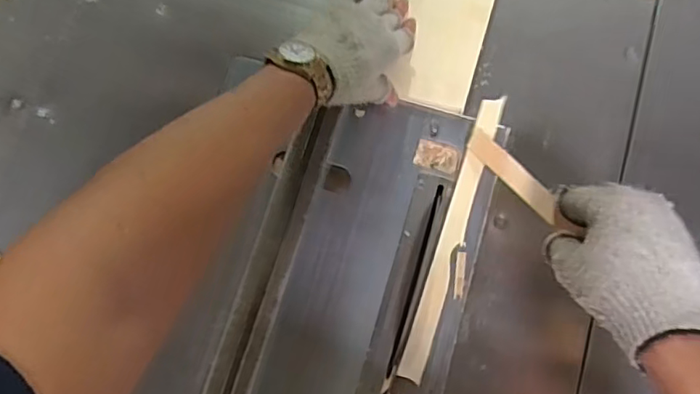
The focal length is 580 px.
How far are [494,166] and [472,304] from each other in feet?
0.426

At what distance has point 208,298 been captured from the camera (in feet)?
1.766

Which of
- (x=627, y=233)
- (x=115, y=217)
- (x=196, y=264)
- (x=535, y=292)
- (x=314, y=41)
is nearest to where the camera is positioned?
(x=115, y=217)

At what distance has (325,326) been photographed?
1.748 feet

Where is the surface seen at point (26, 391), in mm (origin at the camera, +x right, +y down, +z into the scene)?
(-114, 68, 205)

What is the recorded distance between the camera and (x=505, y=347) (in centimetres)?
52.7

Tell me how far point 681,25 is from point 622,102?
103 mm

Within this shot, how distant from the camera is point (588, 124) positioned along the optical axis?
0.570m

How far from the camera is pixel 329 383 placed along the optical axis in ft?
1.714

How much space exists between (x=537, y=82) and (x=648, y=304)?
0.294 m

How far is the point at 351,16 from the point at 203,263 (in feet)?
0.889

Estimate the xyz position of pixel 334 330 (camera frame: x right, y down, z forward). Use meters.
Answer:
(-0.014, 0.122, 0.532)

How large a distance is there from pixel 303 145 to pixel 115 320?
308 millimetres

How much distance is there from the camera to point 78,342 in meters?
0.228

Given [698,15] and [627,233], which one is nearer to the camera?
[627,233]

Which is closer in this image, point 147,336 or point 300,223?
point 147,336

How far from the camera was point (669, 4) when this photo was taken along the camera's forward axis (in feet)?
1.940

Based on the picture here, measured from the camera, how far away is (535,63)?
0.582 meters

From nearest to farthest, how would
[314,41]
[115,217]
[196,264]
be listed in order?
[115,217] → [196,264] → [314,41]

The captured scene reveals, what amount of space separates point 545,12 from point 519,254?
261 mm

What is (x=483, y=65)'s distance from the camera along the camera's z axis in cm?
59.0

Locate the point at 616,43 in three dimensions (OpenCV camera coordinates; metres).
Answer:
(0.272, -0.157, 0.587)

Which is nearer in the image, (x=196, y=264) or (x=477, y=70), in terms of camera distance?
(x=196, y=264)
